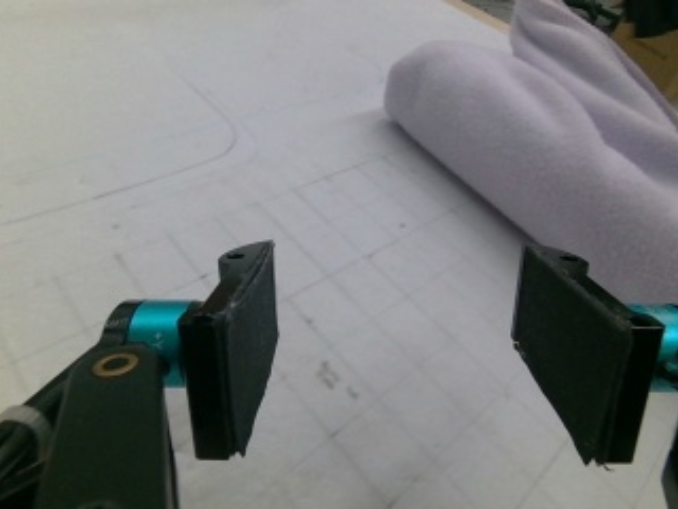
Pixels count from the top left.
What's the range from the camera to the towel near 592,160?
I'd estimate 7.3 inches.
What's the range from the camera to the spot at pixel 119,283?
I'd estimate 6.1 inches.
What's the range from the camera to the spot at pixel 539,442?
I'd estimate 5.7 inches.
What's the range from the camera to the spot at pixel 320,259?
I'd estimate 7.1 inches.
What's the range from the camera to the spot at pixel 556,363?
I'd estimate 3.4 inches.
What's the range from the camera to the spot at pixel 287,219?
I'd estimate 7.6 inches.
